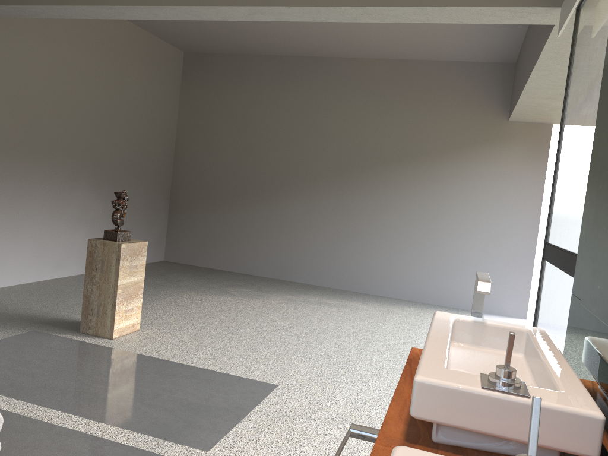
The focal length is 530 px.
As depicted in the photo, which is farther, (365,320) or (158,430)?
(365,320)

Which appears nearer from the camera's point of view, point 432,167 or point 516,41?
point 516,41

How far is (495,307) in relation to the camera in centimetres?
634

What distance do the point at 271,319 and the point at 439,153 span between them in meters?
3.08

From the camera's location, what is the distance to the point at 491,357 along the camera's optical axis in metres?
1.59

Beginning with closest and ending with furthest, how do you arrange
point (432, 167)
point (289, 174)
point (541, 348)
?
1. point (541, 348)
2. point (432, 167)
3. point (289, 174)

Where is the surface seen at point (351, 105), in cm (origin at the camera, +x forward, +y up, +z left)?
(680, 151, -61)

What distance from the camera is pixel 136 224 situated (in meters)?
6.90

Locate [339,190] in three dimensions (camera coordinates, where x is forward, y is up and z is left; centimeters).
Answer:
(687, 42, -46)

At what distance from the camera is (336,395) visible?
10.5ft

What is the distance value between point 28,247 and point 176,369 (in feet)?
9.13

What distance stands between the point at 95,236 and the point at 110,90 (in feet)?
5.58

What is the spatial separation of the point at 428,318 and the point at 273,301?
169 centimetres

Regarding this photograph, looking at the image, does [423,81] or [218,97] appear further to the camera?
[218,97]

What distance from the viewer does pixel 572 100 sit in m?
6.25

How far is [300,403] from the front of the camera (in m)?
3.02

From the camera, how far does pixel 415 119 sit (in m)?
6.57

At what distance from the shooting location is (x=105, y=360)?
337 centimetres

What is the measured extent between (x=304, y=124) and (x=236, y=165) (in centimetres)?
113

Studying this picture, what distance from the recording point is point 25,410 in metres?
2.56

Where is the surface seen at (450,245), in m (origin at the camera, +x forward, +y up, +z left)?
(6.48, -0.28, -1.80)

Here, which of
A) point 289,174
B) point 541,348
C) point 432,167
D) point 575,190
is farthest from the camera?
point 289,174

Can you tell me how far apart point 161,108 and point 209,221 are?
1.67 meters
